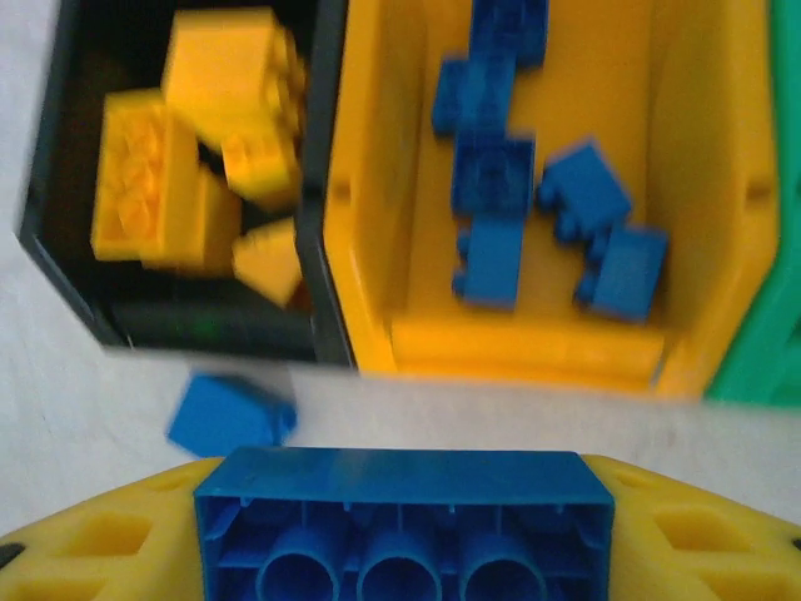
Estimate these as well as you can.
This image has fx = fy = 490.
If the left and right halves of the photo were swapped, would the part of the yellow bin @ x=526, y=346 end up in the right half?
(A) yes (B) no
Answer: (B)
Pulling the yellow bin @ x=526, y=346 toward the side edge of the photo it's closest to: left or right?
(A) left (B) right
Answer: (B)
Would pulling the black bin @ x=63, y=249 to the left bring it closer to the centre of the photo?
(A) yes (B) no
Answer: (B)
